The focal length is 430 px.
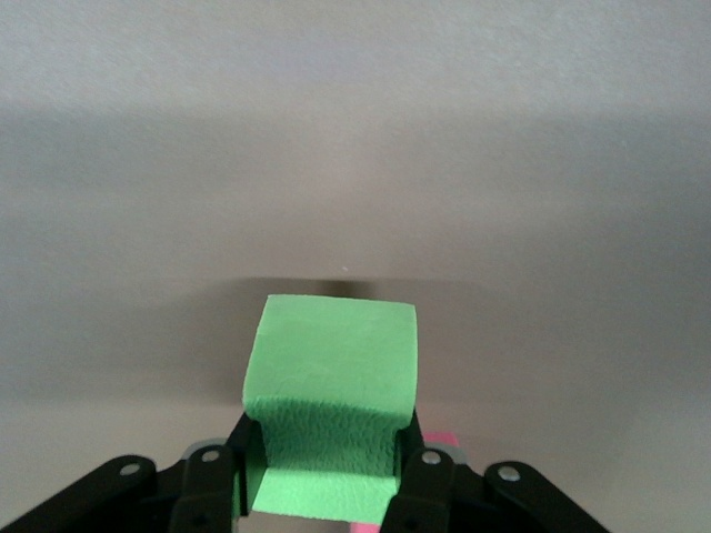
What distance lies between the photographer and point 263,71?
17.4 centimetres

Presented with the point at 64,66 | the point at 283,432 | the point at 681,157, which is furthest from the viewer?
the point at 681,157

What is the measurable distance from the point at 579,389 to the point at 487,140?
14.9cm

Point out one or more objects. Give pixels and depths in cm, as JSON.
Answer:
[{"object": "green block", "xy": [331, 383], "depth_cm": 13.5}]

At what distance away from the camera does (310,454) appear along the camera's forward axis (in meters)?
0.138

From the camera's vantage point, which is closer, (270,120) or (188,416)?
(270,120)

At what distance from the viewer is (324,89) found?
6.97 inches

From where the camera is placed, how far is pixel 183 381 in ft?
0.753

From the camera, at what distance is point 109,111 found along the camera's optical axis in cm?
17.8

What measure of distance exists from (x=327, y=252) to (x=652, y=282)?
164mm

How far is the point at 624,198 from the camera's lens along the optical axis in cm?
19.8

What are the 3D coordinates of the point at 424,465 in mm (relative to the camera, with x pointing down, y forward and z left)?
(51, 113, -17)

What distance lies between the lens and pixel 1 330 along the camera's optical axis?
8.47 inches

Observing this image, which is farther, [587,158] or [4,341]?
[4,341]

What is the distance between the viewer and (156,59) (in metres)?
0.171

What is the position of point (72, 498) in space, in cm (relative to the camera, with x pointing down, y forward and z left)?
(5.1, 9.6, 6.4)

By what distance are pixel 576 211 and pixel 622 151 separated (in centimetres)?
3.2

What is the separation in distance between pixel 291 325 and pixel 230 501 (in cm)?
7.4
